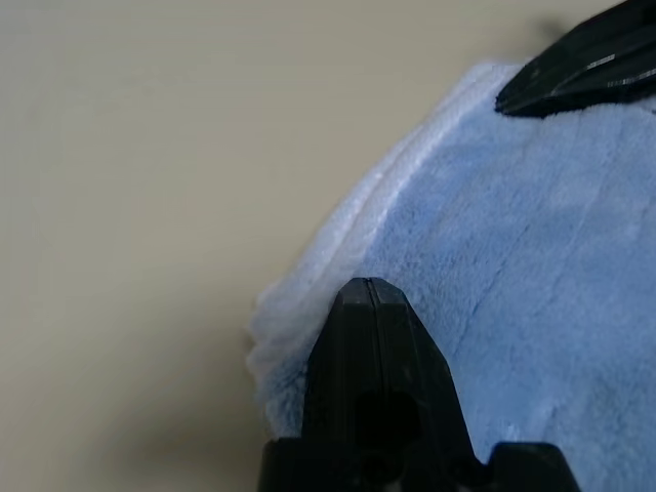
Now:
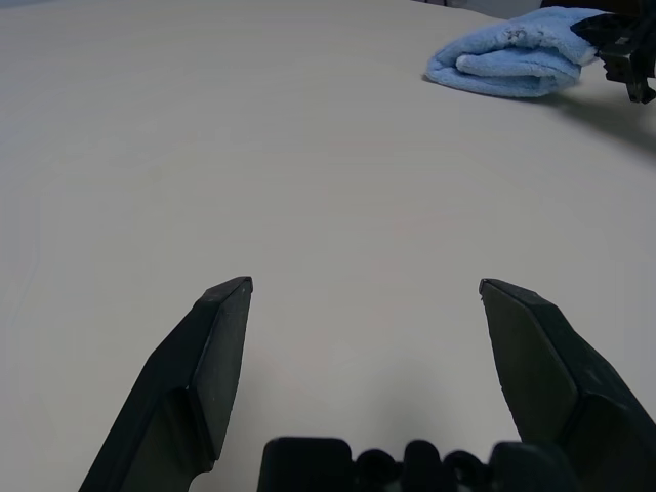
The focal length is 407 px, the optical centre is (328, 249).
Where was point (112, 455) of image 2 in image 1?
on the gripper
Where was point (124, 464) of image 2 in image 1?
on the gripper
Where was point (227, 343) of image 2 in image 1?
on the gripper
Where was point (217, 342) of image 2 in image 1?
on the gripper
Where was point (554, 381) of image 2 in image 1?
on the gripper
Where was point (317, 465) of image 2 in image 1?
on the gripper
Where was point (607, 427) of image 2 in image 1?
on the gripper
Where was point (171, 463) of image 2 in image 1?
on the gripper
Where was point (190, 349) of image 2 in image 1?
on the gripper
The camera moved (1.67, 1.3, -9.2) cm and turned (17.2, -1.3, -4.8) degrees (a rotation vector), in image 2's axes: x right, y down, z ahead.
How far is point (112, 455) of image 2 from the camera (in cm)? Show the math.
Same point in image 1: it moves with the camera, so can't triangulate
Depth by eye ~ 6.0 cm
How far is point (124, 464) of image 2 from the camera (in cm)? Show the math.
Same point in image 1: it moves with the camera, so can't triangulate
Depth by eye ~ 5.8 cm
